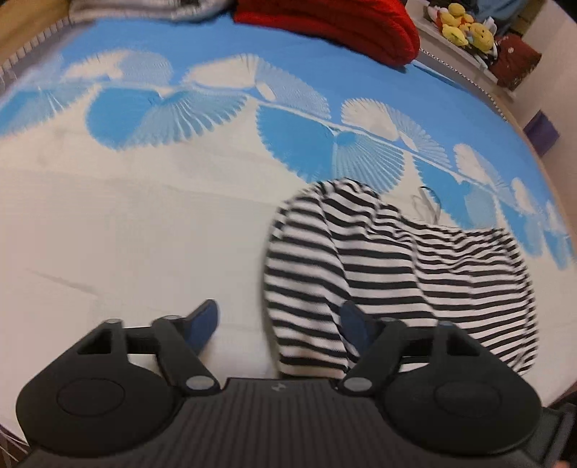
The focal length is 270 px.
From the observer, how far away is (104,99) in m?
0.31

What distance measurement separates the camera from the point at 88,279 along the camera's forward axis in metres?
0.21

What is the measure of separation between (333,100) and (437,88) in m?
0.56

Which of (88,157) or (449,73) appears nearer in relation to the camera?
(88,157)

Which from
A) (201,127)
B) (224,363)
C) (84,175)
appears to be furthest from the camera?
(201,127)

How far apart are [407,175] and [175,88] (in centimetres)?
39.8

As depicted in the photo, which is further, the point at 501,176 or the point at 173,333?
the point at 501,176

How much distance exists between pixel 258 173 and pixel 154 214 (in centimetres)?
13.0

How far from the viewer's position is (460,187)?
0.43 metres

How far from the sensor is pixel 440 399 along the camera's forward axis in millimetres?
47

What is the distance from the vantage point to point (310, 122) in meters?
0.39

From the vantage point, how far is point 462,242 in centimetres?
35.2

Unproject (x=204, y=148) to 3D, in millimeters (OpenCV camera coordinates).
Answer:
(-95, -114, 309)

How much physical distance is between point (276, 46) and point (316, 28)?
18.0cm

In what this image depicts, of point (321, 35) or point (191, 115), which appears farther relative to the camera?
point (321, 35)

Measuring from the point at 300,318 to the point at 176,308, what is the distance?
10.9 cm

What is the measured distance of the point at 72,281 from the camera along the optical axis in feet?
0.66

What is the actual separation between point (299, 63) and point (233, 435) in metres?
0.61

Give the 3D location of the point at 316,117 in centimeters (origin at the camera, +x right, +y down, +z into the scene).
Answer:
(5.5, -19.6, 39.6)

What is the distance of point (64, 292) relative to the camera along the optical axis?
0.19 m

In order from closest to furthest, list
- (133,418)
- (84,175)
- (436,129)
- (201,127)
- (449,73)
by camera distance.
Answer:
(133,418) → (84,175) → (201,127) → (436,129) → (449,73)

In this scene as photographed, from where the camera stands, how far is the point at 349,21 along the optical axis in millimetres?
523

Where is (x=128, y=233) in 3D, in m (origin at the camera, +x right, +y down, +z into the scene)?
(-0.153, -0.008, 0.238)
